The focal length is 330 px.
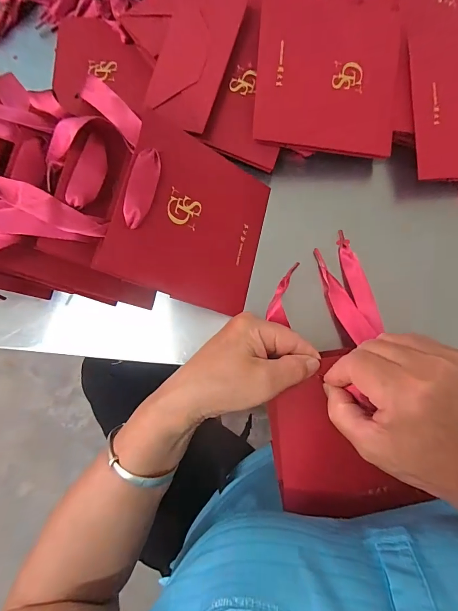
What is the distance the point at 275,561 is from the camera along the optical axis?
0.196 metres

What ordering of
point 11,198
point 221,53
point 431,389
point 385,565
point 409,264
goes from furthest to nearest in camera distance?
point 409,264 → point 221,53 → point 11,198 → point 385,565 → point 431,389

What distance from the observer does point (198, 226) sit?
28.4 cm

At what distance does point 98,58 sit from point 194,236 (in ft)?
0.837

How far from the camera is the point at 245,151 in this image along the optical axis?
1.053 feet

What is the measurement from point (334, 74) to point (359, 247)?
18.0cm

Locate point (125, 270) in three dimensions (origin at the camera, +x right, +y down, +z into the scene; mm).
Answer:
(-78, -27, 250)

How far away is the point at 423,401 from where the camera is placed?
169 millimetres

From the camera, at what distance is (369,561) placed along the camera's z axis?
197 millimetres

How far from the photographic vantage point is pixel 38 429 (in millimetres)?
1112

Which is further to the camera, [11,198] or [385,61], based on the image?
[385,61]

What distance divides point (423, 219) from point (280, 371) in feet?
0.887

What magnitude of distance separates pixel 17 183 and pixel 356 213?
1.086 feet

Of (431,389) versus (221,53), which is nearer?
(431,389)

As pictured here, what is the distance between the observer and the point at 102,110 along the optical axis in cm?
25.5

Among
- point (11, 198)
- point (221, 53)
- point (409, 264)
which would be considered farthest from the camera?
point (409, 264)

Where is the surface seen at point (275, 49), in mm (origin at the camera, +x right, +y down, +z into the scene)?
(44, -242, 308)

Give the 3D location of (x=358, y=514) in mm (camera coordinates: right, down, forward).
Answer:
(98, 158, 248)

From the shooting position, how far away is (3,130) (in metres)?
0.251

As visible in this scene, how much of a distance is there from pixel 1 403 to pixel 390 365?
1246mm

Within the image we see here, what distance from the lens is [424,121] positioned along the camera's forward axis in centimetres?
32.0

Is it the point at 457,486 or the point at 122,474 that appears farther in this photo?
the point at 122,474

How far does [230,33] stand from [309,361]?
307 mm
